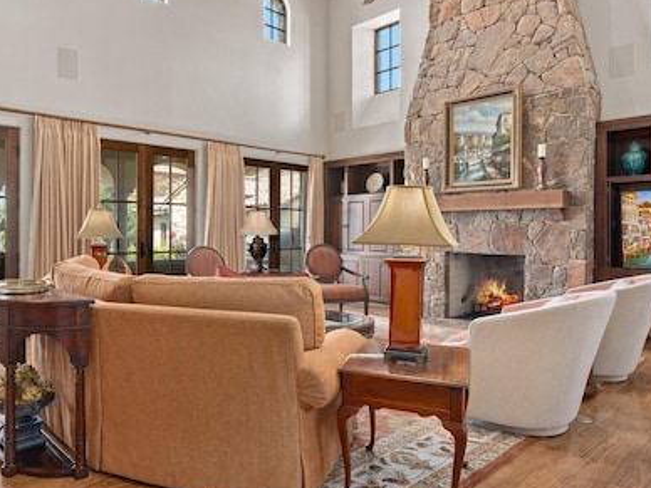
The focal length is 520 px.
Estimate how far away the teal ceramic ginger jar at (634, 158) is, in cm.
581.2
